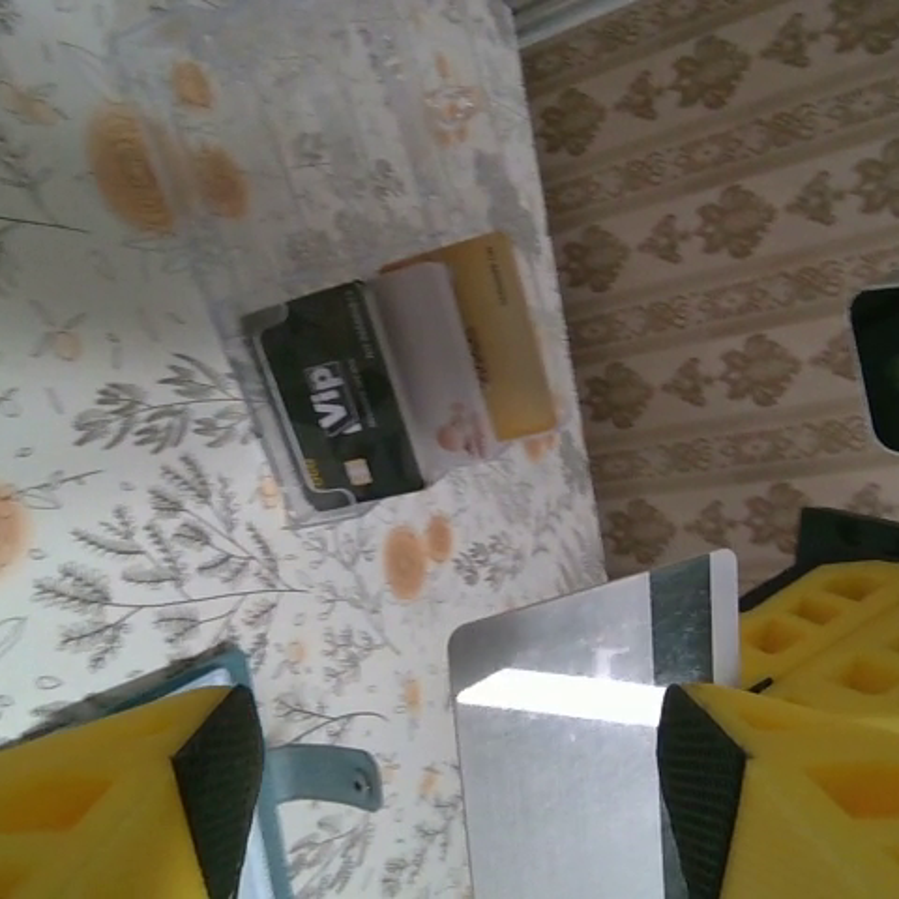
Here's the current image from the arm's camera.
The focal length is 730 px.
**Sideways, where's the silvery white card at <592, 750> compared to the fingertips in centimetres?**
right: 2.1

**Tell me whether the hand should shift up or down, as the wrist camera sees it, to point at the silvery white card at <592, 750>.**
down

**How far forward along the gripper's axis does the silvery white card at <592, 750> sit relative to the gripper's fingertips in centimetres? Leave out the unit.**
1.3

